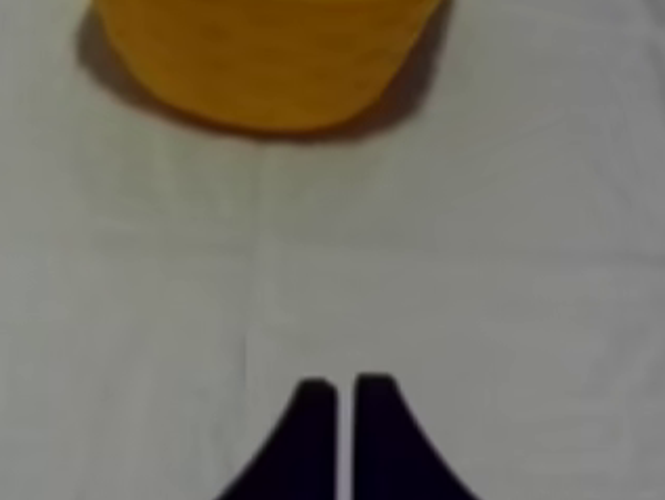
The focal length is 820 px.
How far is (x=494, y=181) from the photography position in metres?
0.37

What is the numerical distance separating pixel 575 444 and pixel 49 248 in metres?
0.23

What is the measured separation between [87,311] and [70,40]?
163mm

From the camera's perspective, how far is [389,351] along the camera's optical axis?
32.2 cm

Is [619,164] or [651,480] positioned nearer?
[651,480]

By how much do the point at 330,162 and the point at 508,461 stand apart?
0.511ft

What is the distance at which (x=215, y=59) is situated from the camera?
1.077 ft

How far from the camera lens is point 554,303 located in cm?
33.5

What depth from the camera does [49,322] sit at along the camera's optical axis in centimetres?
32.2

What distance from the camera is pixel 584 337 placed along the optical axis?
327 millimetres

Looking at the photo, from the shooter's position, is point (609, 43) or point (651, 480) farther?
point (609, 43)

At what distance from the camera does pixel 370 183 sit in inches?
14.38

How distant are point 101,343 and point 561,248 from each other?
20.0cm

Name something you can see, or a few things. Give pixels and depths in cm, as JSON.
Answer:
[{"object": "basket", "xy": [259, 40], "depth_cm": 31.2}]

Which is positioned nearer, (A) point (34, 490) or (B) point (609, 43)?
(A) point (34, 490)

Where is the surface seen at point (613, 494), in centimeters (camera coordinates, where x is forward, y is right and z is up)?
(29.0, 10.7, -9.5)

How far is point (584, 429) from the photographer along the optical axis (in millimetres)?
305

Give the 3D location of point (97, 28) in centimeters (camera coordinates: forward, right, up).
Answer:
(41.3, -12.7, 11.7)
